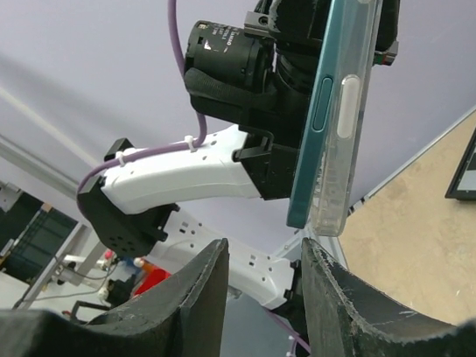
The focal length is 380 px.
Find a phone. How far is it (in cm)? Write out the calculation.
Location: (325, 170)
Edge pixels: (311, 102), (362, 111)
Span in the image = √((362 - 311)² + (111 - 102)²) = 52 px
Physical span ≈ 1.7 cm
Distance from the camera = focal length · physical span / span in the image = 380 · 1.7 / 52 = 12.4 cm
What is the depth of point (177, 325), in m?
0.07
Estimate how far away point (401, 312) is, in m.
0.08
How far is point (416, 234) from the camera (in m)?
0.62
